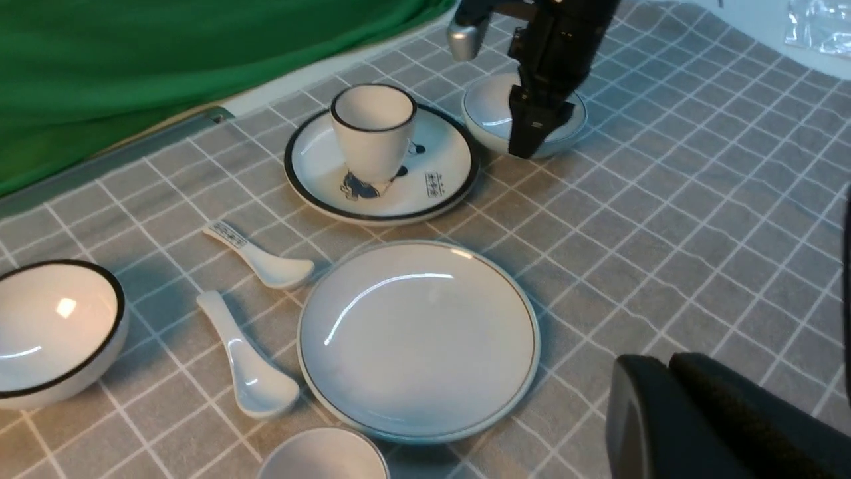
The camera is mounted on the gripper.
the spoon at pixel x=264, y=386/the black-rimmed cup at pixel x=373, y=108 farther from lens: black-rimmed cup
